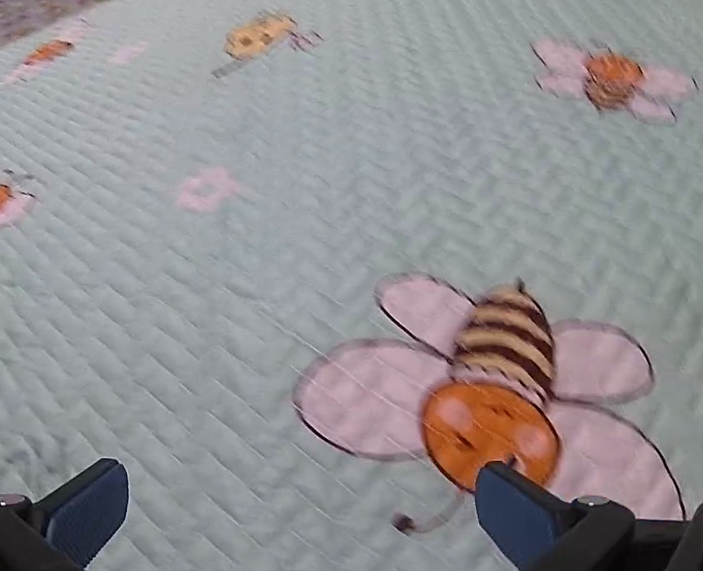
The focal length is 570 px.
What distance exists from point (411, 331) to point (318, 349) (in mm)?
49

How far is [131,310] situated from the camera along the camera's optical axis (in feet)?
1.15

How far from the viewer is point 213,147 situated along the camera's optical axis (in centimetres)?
45.4

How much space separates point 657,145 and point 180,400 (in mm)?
353

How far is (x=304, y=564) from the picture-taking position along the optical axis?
0.760 feet

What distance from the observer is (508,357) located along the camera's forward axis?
28.0 cm

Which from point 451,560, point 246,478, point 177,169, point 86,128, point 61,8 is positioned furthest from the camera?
point 61,8

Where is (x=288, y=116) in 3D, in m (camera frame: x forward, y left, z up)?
(0.460, 0.050, 0.138)

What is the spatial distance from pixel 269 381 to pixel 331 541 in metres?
0.09

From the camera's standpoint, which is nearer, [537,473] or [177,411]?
[537,473]

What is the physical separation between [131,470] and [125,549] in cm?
4.4

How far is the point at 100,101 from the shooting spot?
57.1cm

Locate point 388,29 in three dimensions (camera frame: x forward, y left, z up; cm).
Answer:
(53.6, -4.0, 25.3)

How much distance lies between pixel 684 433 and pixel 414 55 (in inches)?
15.14

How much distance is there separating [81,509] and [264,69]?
0.49m

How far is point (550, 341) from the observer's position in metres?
0.28

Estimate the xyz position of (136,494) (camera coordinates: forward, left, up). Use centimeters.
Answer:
(26.7, 10.8, -10.5)

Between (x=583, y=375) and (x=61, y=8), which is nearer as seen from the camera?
(x=583, y=375)

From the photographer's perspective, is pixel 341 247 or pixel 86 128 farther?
pixel 86 128

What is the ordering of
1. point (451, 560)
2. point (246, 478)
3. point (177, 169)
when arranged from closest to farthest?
point (451, 560), point (246, 478), point (177, 169)

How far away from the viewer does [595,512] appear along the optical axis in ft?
0.28

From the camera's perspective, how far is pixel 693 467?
225 millimetres

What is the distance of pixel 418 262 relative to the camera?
1.085ft
